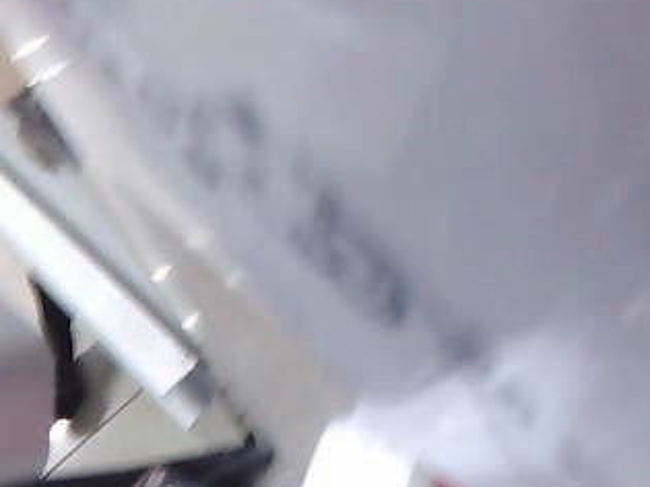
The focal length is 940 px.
- which is deeper the spot at [83, 438] or the spot at [95, 329]
= spot at [83, 438]
- From this vantage point, how far off is the spot at [217, 399]? (in m) Round it.
= 0.46
- How far is the spot at [69, 248] from me, looking through this camera? (in m) Round it.
= 0.50
- Quick one: the spot at [128, 347] nearer the lens than the spot at [71, 172]? Write 1 for yes and 0 for no.
= 0
